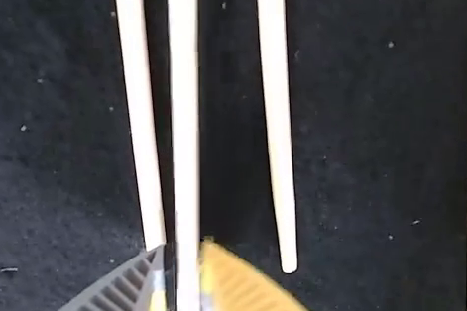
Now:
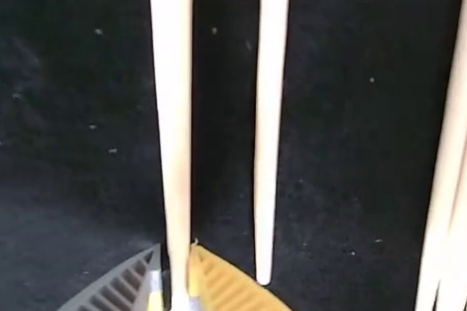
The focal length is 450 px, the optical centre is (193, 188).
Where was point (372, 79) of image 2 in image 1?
[391, 44]
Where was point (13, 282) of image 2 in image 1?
[44, 269]
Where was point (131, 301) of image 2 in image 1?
moved
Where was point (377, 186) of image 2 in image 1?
[409, 161]
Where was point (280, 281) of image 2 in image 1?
[308, 269]
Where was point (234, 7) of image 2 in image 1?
out of view
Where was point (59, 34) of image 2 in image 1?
[75, 17]
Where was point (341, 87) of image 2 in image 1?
[359, 54]
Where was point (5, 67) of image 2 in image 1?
[28, 53]
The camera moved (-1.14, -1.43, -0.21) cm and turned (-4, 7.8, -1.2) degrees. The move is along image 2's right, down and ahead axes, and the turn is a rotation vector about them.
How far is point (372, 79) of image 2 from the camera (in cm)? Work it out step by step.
Same point in image 1: (391, 44)
Lens distortion: small
Corrected for the turn = (391, 44) rotated by (4, -7.8, 1.2) degrees = (329, 20)
Parallax in y = 20 - 79 = -59 px
Pixels from centre = 20 - 188 = -168 px
Depth = (focal length * move down - pixels from centre * move ahead) / parallax = (450 * (-1.43) - (-168) * (-0.21)) / (-59) = (-643.5 - 35.28) / (-59) = -678.78 / (-59) = 11.5 cm
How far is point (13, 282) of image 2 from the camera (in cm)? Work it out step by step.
Same point in image 1: (44, 269)
Lens distortion: small
Corrected for the turn = (44, 269) rotated by (4, -7.8, 1.2) degrees = (-27, 237)
Parallax in y = 237 - 282 = -45 px
Pixels from centre = 237 - 188 = 49 px
Depth = (focal length * move down - pixels from centre * move ahead) / parallax = (450 * (-1.43) - 49 * (-0.21)) / (-45) = (-643.5 - (-10.29)) / (-45) = -633.21 / (-45) = 14.1 cm
